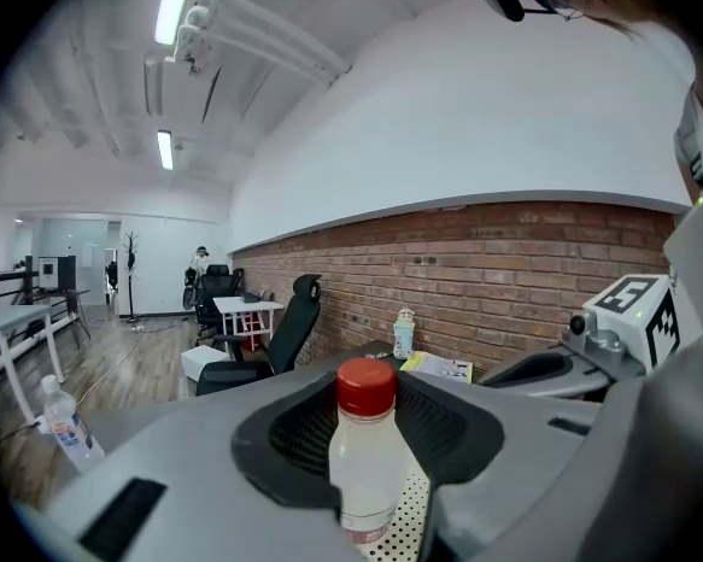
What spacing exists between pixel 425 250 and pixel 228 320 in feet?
7.753

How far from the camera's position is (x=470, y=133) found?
512 millimetres

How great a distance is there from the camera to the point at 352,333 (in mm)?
1126

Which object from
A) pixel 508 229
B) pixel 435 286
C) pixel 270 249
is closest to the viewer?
pixel 508 229

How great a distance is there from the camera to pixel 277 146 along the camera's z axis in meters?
1.842

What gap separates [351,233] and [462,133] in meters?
0.798

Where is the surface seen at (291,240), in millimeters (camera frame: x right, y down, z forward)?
(-584, -391, 1712)

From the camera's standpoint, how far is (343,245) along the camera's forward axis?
119.4cm

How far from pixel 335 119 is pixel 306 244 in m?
0.996

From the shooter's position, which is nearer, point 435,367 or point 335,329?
point 435,367

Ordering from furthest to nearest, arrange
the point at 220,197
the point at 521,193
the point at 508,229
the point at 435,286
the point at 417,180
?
the point at 220,197 > the point at 435,286 > the point at 417,180 > the point at 508,229 > the point at 521,193

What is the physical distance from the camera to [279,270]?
1.898 metres

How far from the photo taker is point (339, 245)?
1216 millimetres

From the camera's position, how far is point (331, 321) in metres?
1.279

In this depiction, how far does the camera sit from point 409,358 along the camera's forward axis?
0.723 m

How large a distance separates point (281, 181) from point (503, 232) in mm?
1871

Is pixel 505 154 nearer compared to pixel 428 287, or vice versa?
pixel 505 154

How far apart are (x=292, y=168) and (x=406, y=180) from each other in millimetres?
1260

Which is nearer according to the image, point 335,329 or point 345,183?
point 345,183

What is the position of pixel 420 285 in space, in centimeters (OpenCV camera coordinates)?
(32.2, 1.9, 82.1)

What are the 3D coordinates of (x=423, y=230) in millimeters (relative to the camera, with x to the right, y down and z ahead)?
(338, -237, 804)

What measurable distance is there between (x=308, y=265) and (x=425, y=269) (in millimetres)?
981

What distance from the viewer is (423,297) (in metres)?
0.808
